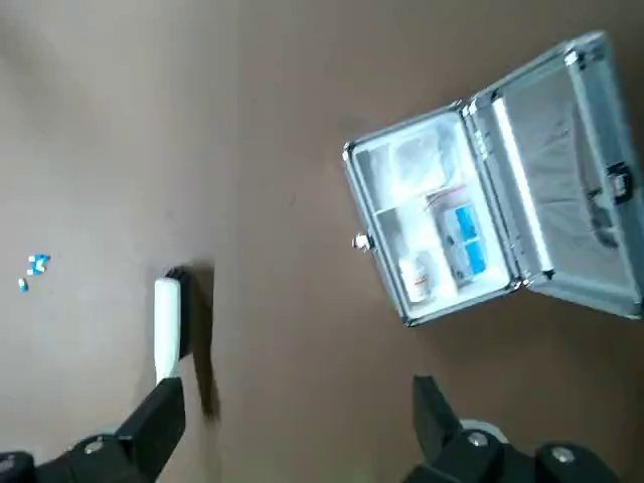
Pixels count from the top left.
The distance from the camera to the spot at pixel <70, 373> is 0.644 m.
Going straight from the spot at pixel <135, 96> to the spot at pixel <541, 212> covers 0.588 m.
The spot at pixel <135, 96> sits 0.586 m from the camera.
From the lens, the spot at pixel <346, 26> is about 0.570 m away.
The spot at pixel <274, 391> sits 0.642 m from the camera.
